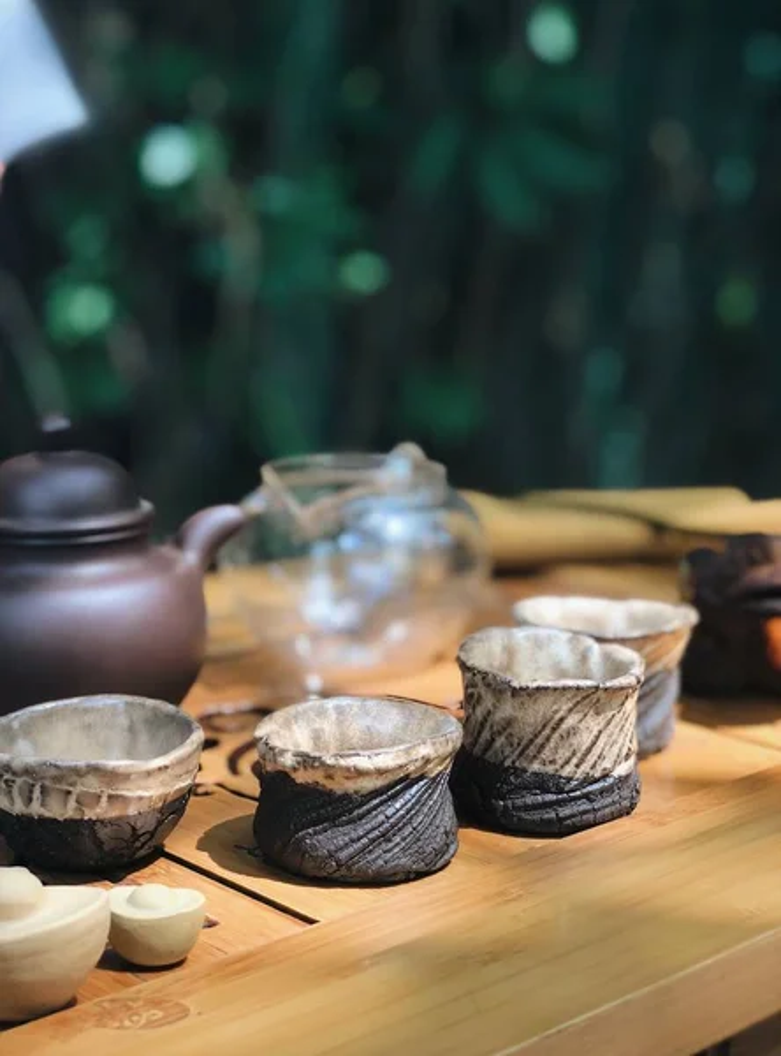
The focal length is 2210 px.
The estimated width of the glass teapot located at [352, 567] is 11.3 centimeters.
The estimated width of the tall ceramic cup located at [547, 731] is 6.0 centimeters.
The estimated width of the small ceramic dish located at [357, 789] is 6.3 centimeters.
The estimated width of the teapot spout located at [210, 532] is 1.7 centimeters.
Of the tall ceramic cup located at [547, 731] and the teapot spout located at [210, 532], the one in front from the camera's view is the tall ceramic cup.
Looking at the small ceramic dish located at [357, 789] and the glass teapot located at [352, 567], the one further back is the glass teapot.
